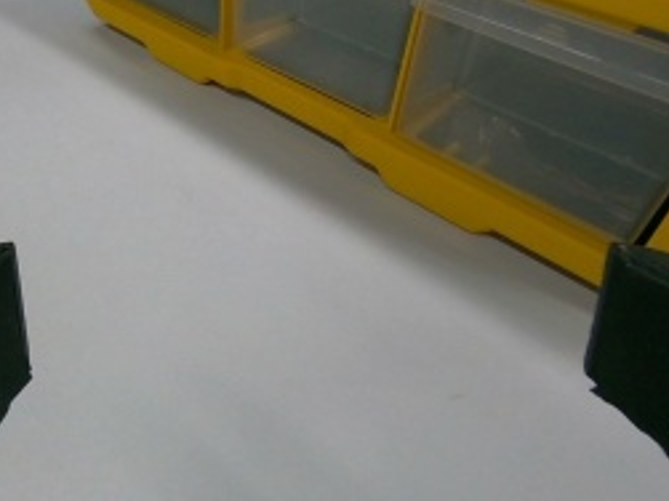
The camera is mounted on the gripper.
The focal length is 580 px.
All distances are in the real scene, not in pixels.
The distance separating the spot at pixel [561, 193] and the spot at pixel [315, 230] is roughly 10.4 cm.
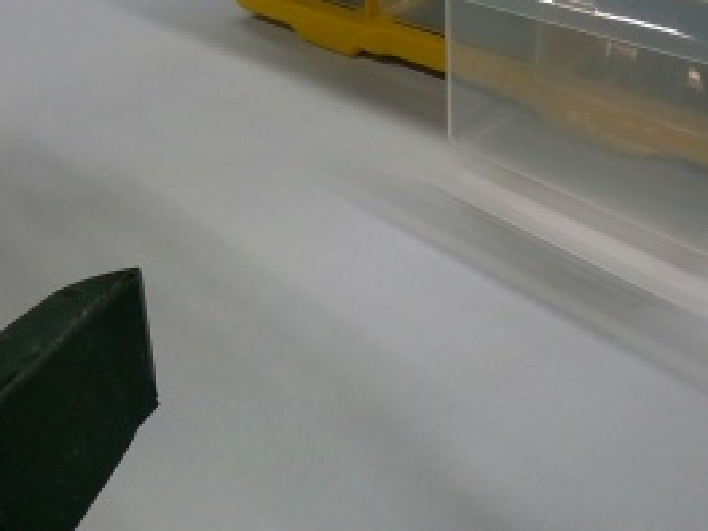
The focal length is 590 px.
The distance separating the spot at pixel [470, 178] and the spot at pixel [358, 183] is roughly 5.1 cm.
